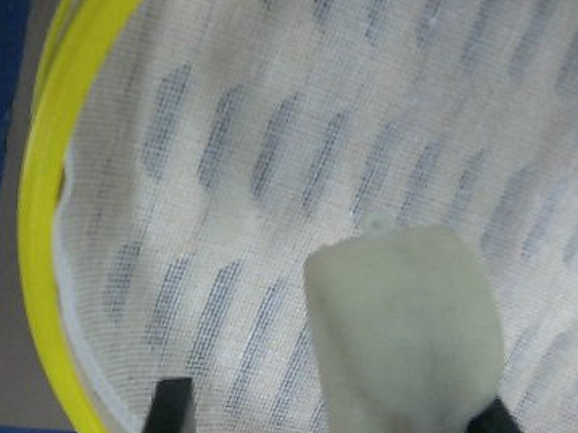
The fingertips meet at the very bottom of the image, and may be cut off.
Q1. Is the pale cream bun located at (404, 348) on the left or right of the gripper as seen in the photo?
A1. Right!

